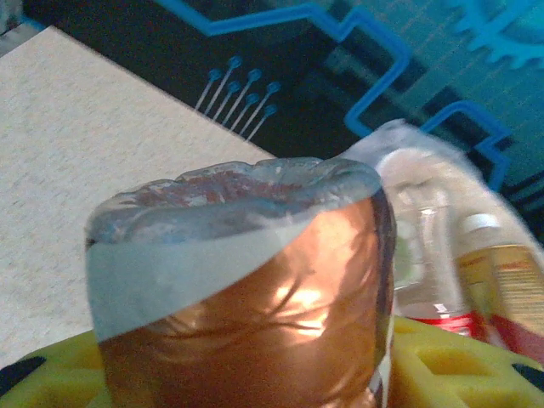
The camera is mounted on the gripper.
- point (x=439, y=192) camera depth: 0.329 m
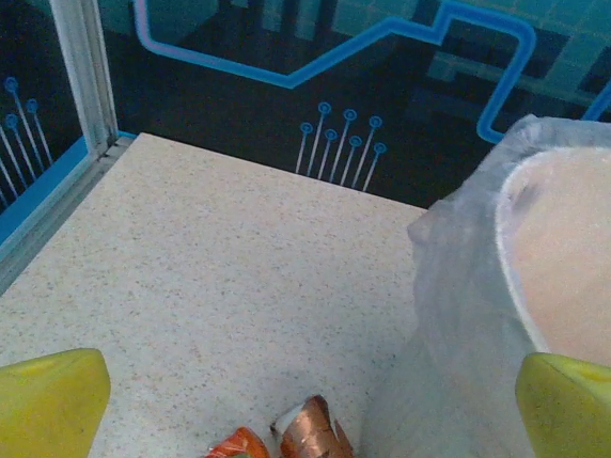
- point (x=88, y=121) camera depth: 0.628 m
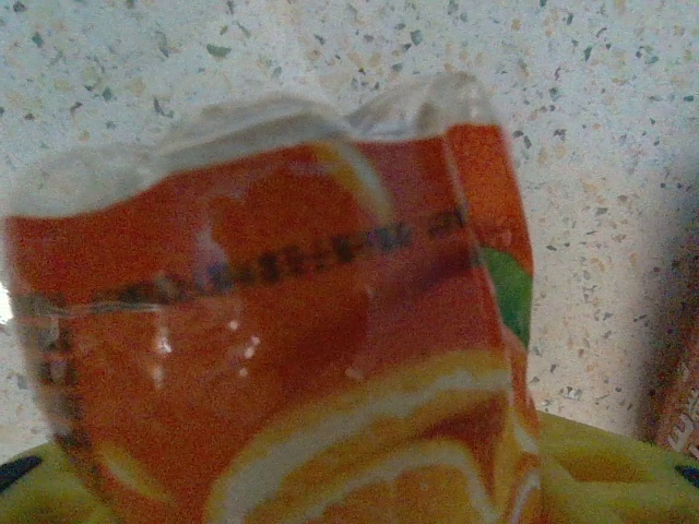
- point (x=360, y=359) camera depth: 0.060 m
